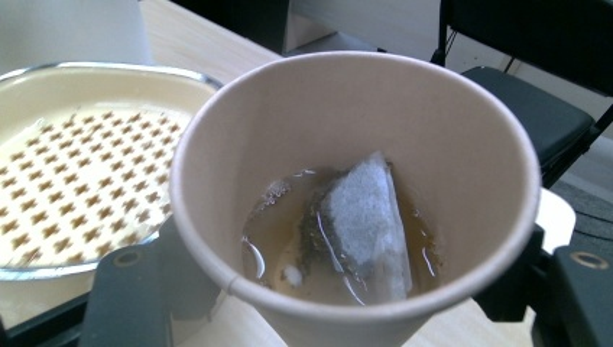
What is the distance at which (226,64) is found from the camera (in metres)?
0.48

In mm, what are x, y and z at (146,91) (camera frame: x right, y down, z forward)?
(-105, -55, 206)

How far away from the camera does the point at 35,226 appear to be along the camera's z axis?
0.470 feet

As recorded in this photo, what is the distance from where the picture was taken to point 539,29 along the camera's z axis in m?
0.65

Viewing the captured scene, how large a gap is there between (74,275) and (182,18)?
605mm

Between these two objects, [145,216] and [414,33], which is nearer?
[145,216]

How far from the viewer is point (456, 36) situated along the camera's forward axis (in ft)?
4.44

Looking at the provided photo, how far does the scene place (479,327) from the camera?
0.23m

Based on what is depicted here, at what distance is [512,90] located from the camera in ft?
3.14

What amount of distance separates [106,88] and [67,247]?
114mm

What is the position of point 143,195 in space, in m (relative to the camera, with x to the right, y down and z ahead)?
(-0.082, 0.011, 0.159)

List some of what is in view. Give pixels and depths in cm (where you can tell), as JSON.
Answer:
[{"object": "paper cup", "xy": [461, 145], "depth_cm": 8.7}, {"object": "wet tea bag", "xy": [365, 223]}]

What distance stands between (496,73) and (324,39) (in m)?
1.28

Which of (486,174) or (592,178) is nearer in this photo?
(486,174)

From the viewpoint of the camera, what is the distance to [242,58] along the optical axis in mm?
495

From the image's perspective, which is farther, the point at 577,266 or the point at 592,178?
the point at 592,178

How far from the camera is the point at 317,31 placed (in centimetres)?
199.4

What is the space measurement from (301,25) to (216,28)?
1445 millimetres
